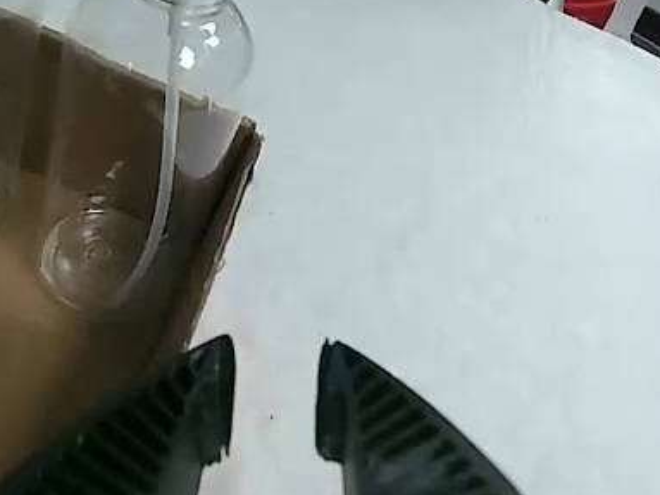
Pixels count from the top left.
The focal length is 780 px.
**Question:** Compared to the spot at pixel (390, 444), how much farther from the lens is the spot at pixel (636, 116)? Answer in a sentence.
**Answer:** The depth gap between the spot at pixel (390, 444) and the farther spot at pixel (636, 116) is 28.2 cm.

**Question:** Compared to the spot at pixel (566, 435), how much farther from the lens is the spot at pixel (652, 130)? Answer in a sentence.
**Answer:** The depth gap between the spot at pixel (566, 435) and the farther spot at pixel (652, 130) is 13.1 cm.

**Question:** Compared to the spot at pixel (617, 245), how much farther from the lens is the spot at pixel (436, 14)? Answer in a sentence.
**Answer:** The depth gap between the spot at pixel (617, 245) and the farther spot at pixel (436, 14) is 5.1 cm.

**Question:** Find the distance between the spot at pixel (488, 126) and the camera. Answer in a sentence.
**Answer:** From the lens, the spot at pixel (488, 126) is about 34.2 cm away.

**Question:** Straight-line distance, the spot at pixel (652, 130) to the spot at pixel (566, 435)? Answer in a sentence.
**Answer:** Going straight from the spot at pixel (652, 130) to the spot at pixel (566, 435) covers 19.1 cm.

